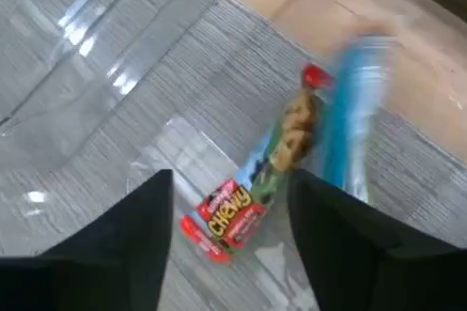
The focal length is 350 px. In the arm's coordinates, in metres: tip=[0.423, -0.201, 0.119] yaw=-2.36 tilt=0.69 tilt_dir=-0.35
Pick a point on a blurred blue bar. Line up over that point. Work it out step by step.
Blurred blue bar: at (352, 122)
Going straight down, the gripper lands at: (275, 197)
Offset right in the image ≈ 0.047 m
Offset up in the image ≈ 0.043 m
Image right, in the arm's axes = (cos(yaw), sin(yaw)) = (cos(-2.36), sin(-2.36)) = (-0.710, -0.704)
Image up, in the arm's axes = (-sin(yaw), cos(yaw)) = (0.704, -0.710)
Move = offset right × image right + offset up × image up = 0.047 × (-0.710, -0.704) + 0.043 × (0.704, -0.710) = (-0.003, -0.064) m
Target = tip + move = (0.423, -0.201) + (-0.003, -0.064) = (0.420, -0.265) m
Length of the move = √((-0.003)² + (-0.064)²) = 0.064 m
Lined up already (within 0.02 m)? 0.064 ≥ 0.02, so no
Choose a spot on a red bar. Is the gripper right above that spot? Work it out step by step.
Red bar: at (251, 191)
Going straight down, the gripper lands at: (275, 197)
Offset right in the image ≈ -0.013 m
Offset up in the image ≈ 0.003 m
Image right, in the arm's axes = (cos(yaw), sin(yaw)) = (cos(-2.36), sin(-2.36)) = (-0.710, -0.704)
Image up, in the arm's axes = (-sin(yaw), cos(yaw)) = (0.704, -0.710)
Move = offset right × image right + offset up × image up = -0.013 × (-0.710, -0.704) + 0.003 × (0.704, -0.710) = (0.011, 0.007) m
Target = tip + move = (0.423, -0.201) + (0.011, 0.007) = (0.434, -0.194) m
Length of the move = √(0.011² + 0.007²) = 0.013 m
Lined up (within 0.02 m)? 0.013 < 0.02, so yes
